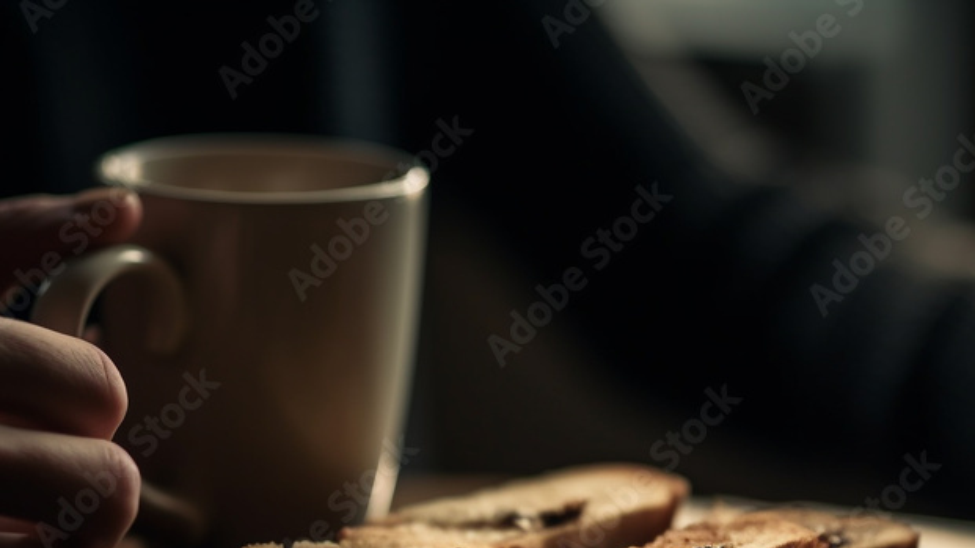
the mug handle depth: 467 mm.
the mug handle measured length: 76 mm.
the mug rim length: 93 mm.
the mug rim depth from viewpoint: 529 mm.
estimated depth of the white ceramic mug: 466 mm.
